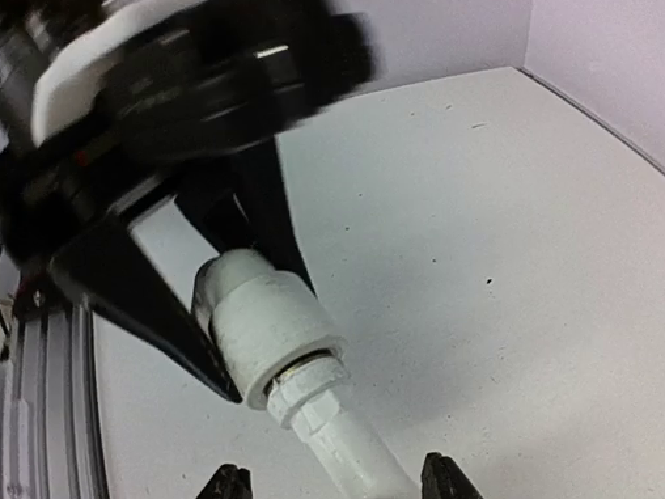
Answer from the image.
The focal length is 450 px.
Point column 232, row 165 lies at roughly 14 centimeters from the camera.
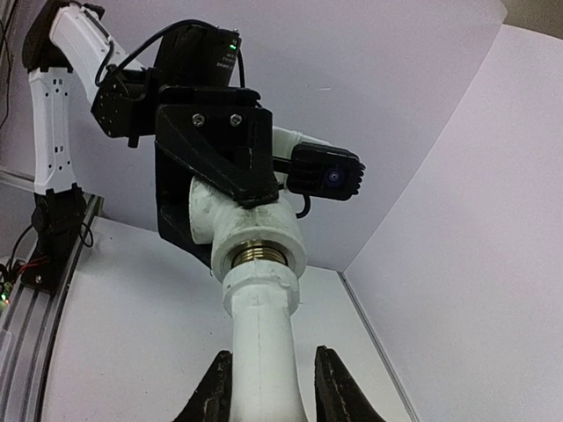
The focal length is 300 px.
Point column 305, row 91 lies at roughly 61 centimeters from the camera.
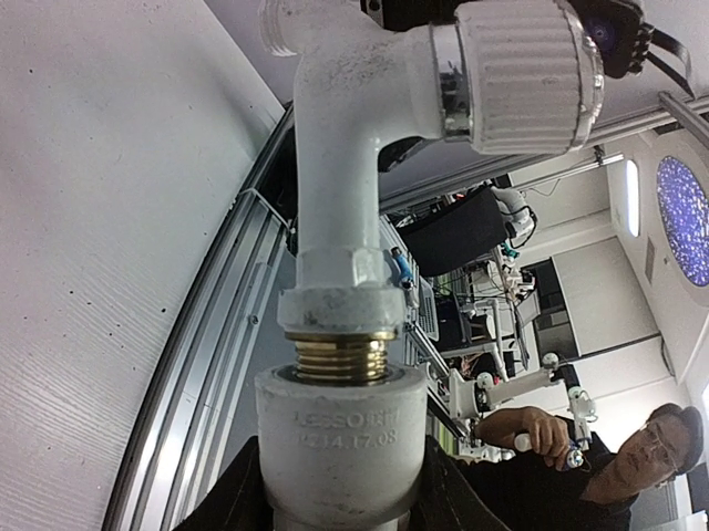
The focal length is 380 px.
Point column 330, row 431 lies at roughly 6 centimeters from the camera.
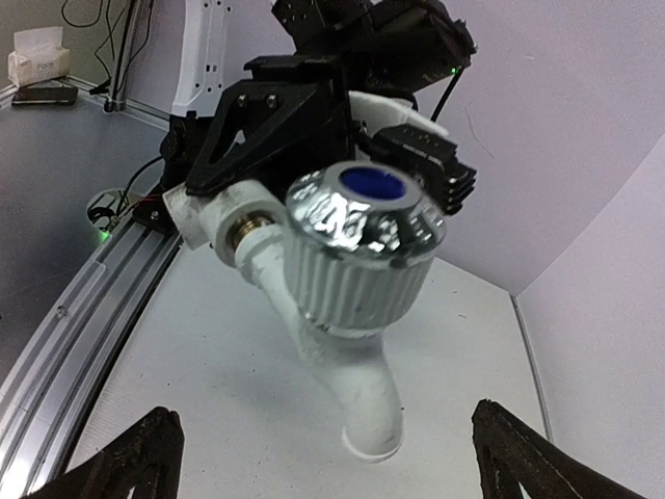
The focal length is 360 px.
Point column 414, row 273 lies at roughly 7 centimeters from the camera.
